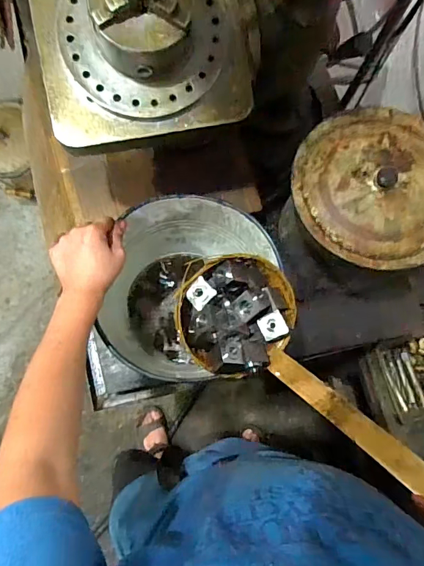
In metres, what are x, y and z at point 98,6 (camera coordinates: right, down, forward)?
(-0.129, -0.310, 0.485)

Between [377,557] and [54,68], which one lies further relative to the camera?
[54,68]

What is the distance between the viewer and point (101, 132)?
0.55m

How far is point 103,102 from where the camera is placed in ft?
1.79

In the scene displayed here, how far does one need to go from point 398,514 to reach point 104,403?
54.9 centimetres

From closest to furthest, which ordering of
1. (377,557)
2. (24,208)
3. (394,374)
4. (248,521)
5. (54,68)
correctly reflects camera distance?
1. (377,557)
2. (248,521)
3. (54,68)
4. (394,374)
5. (24,208)

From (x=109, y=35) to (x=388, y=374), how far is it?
2.729 feet

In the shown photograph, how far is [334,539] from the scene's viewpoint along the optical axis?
28.4 cm

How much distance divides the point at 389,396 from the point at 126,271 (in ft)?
2.16

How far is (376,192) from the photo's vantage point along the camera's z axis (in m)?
0.63

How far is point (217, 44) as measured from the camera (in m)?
0.56

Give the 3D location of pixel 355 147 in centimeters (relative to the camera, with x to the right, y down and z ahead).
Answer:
(21.4, -20.1, 65.4)

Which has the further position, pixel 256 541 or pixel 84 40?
pixel 84 40

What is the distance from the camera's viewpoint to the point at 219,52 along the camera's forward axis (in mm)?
561

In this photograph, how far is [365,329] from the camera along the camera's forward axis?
30.57 inches

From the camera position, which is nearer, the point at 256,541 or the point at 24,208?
the point at 256,541

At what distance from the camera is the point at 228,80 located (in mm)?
563

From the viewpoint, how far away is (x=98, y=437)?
1.31 m

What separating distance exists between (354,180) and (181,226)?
263mm

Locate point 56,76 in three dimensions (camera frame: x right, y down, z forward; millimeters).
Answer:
(-199, -261, 539)

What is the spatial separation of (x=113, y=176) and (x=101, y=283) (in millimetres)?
329

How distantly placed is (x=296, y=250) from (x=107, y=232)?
15.34 inches

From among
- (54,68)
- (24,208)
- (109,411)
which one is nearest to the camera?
(54,68)
